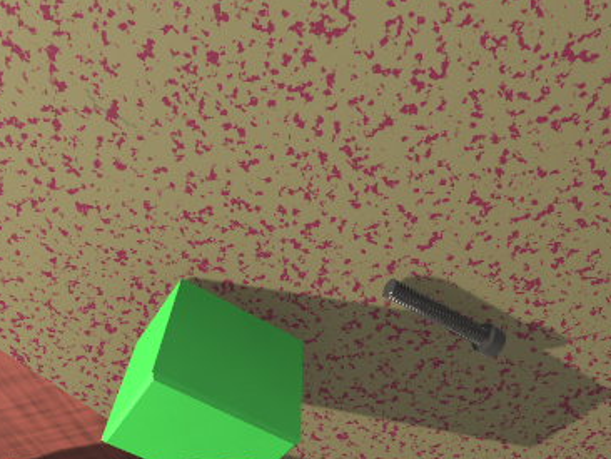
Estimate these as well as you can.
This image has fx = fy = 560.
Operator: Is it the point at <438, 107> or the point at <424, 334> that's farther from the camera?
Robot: Looks like the point at <424, 334>.
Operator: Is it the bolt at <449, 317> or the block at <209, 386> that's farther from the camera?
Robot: Looks like the bolt.
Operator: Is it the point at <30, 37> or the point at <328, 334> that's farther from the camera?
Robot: Looks like the point at <328, 334>.
